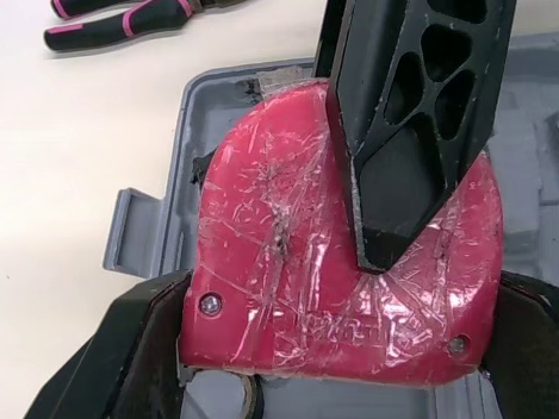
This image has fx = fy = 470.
Q1. Camera distance of the pink tape measure located at <268, 248> (meters)? Just the number.
A1. 0.087

Q2. So how far away from us is the spot at <432, 155> in this picture (meters)? Just the number.
A2. 0.075

Q3. Given the spot at <116, 93> and the spot at <72, 19>, return the one closer to the camera.
A3. spot at <116, 93>

Q4. Estimate how far from the lens the spot at <478, 119> is. (in meters) Just the number.
A4. 0.076

Q5. Tell me the distance from the viewpoint to the spot at <216, 181>. (in meters) Just the number.
A5. 0.091

Q6. What distance is the spot at <286, 166> from the camera at (meters)? Just the number.
A6. 0.090

Q7. Has the spot at <334, 74> got more than 0.11 meters of space between it and the camera?
A7. No

